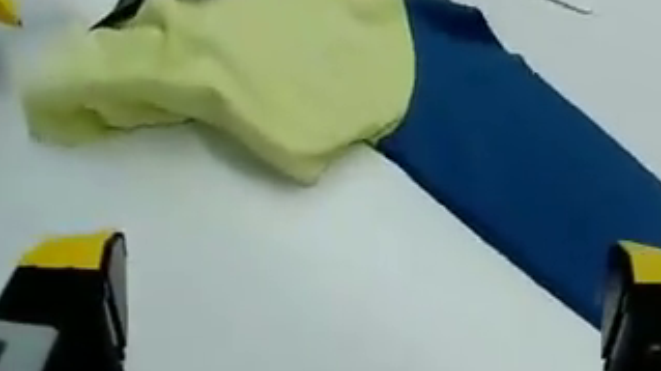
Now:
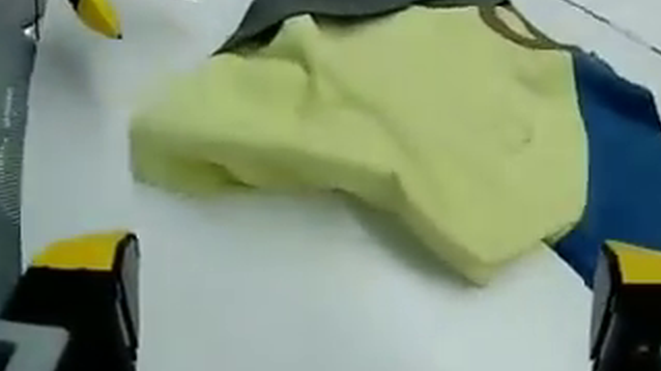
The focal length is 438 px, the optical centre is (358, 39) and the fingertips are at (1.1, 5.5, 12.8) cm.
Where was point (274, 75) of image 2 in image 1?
[137, 39]
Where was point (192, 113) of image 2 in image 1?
[69, 77]
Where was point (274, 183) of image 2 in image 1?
[138, 126]
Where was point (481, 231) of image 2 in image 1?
[312, 141]
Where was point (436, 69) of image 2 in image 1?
[279, 17]
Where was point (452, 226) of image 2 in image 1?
[286, 141]
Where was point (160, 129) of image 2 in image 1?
[43, 93]
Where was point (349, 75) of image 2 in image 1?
[201, 31]
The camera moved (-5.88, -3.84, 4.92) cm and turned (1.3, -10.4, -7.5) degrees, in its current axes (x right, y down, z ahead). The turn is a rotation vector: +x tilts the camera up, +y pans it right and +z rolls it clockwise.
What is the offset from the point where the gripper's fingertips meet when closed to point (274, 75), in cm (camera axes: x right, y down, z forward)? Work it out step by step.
In image 1: (137, 39)
Lens distortion: too large to triangulate
Depth ≈ 31.2 cm
Right of the camera = (x − centre x) × depth / focal length = (274 − 358) × 31.2 / 438 = -6.0 cm
Down from the camera = (y − centre y) × depth / focal length = (75 − 39) × 31.2 / 438 = 2.6 cm
From the fingertips = (right, down, depth) − fingertips = (-6.0, 2.6, 31.2) − (1.1, 5.5, 12.8) = (-7.1, -2.9, 18.4) cm
Would closing now pinch that exact spot? no
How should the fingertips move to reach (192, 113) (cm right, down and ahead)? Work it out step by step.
In image 1: (69, 77)
Lens distortion: too large to triangulate
Depth ≈ 25.9 cm
Right of the camera ≈ -10.5 cm
Down from the camera ≈ 4.6 cm
From the fingertips = (right, down, depth) − fingertips = (-10.5, 4.6, 25.9) − (1.1, 5.5, 12.8) = (-11.6, -0.9, 13.1) cm
Would closing now pinch that exact spot? no
